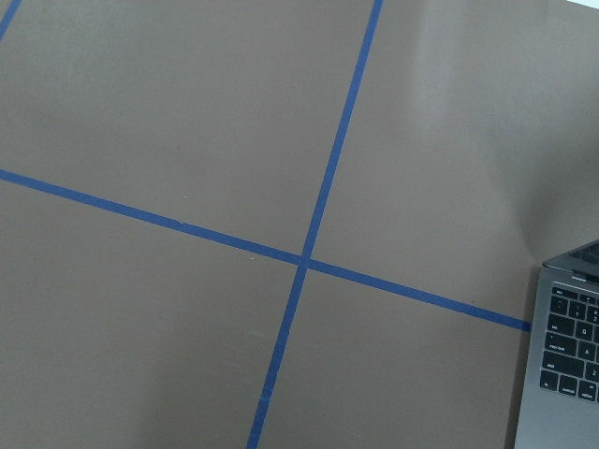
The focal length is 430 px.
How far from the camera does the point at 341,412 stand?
41.6 cm

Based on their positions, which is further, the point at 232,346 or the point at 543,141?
the point at 543,141

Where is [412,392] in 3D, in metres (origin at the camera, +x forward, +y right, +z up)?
(0.423, 0.110, -0.162)

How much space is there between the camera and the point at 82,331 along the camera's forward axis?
425mm

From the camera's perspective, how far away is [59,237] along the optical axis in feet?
1.458

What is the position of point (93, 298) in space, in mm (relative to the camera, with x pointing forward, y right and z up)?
(432, -205, -72)

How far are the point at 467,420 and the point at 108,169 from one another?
444 millimetres

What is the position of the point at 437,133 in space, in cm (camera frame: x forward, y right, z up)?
(48.5, 15.4, 10.4)

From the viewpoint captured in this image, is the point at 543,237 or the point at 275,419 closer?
the point at 275,419

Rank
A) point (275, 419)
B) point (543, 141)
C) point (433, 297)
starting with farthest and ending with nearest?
point (543, 141) → point (433, 297) → point (275, 419)

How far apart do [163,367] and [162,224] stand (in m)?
0.142

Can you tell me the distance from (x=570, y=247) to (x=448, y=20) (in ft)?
0.972

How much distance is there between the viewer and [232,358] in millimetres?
424

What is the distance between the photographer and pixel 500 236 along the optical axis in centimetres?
46.1

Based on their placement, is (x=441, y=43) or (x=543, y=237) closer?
(x=543, y=237)

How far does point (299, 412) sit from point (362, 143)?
28.6 cm

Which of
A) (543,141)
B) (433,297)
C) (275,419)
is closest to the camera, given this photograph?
(275,419)

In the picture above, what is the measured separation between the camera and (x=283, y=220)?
17.98 inches

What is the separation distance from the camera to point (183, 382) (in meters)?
0.417

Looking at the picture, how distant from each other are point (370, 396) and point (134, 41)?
0.462 m

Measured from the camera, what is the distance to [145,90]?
48.4 cm

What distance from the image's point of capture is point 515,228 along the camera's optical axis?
464 millimetres

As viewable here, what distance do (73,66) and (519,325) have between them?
0.556 meters
